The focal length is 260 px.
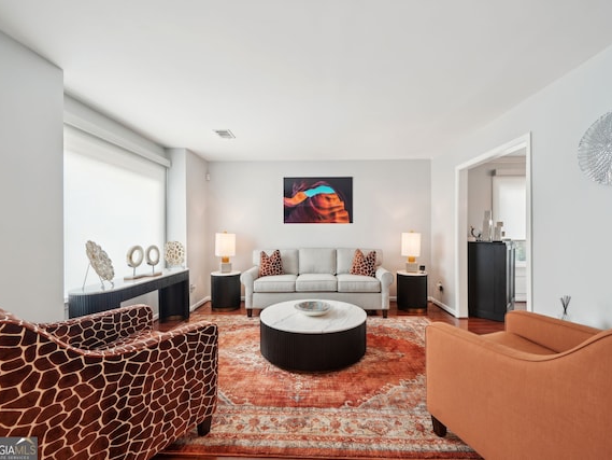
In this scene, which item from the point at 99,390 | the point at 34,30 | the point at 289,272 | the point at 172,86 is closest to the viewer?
the point at 99,390

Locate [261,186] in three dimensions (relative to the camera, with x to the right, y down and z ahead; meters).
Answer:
(-0.76, -0.75, 4.61)

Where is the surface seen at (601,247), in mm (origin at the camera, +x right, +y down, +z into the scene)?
(2008, 117, 1722)

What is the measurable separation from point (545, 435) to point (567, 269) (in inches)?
62.0

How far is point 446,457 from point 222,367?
1778 mm

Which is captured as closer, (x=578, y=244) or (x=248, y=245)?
(x=578, y=244)

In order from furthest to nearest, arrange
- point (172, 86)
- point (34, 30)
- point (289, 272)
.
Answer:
point (289, 272) > point (172, 86) > point (34, 30)

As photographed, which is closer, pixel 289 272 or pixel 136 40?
pixel 136 40

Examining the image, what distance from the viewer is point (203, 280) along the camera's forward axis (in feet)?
14.7

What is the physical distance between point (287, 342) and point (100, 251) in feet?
6.30

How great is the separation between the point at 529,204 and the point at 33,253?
3.93 m

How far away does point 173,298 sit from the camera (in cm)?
359

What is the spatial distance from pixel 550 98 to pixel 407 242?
2.35m

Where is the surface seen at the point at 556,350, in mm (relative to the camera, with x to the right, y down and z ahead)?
(1454, 698, 1479)

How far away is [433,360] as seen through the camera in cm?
144

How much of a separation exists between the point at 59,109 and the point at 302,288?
9.98 feet

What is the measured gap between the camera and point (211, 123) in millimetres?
2998

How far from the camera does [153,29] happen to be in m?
1.59

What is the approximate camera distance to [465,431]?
127cm

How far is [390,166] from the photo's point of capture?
14.8ft

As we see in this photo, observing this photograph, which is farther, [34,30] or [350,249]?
[350,249]

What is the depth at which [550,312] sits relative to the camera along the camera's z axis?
7.01ft

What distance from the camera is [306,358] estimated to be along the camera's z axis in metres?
2.17
